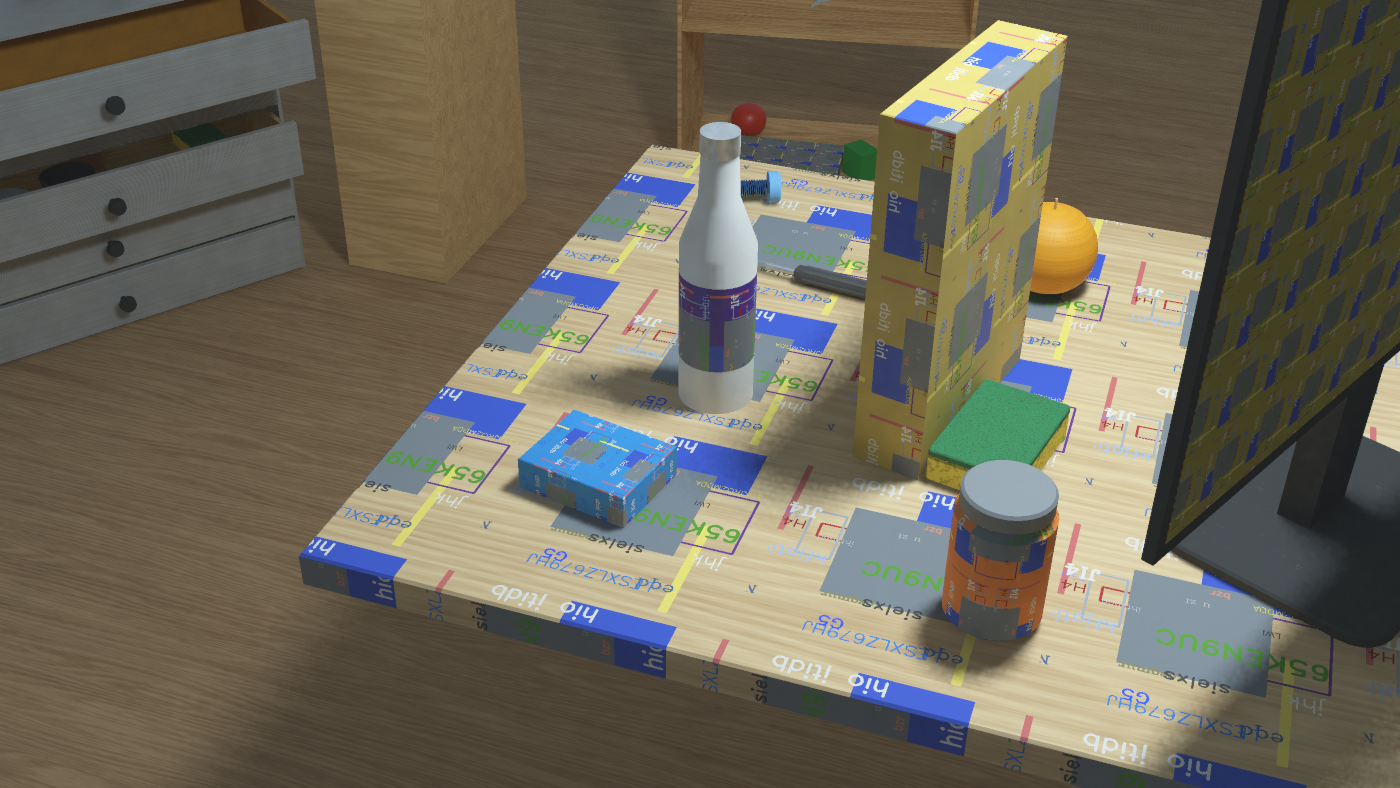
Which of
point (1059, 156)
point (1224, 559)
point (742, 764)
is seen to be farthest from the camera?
point (1059, 156)

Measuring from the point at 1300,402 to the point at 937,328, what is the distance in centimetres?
25.6

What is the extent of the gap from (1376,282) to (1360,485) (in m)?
0.252

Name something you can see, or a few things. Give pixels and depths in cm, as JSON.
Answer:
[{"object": "bottle", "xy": [717, 282], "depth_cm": 120.6}, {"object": "jar", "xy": [1000, 550], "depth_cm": 101.5}]

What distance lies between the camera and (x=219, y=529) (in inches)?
88.81

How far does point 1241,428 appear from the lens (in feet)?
3.019

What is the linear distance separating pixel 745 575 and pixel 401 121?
1714mm

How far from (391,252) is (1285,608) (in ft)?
6.538

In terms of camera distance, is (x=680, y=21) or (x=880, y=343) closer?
(x=880, y=343)

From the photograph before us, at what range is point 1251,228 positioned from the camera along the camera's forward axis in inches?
31.70

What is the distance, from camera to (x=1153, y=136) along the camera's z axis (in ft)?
10.881

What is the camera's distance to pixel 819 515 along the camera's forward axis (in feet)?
3.846

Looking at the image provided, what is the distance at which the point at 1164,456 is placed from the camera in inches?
34.29

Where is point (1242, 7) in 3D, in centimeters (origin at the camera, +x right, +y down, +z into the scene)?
(131.7, -93.8, 390.8)

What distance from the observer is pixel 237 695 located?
1.994 meters

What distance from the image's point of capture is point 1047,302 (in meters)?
1.419

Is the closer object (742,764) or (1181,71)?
(742,764)

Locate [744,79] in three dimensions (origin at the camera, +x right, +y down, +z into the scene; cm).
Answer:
(9.8, -69.0, 353.2)
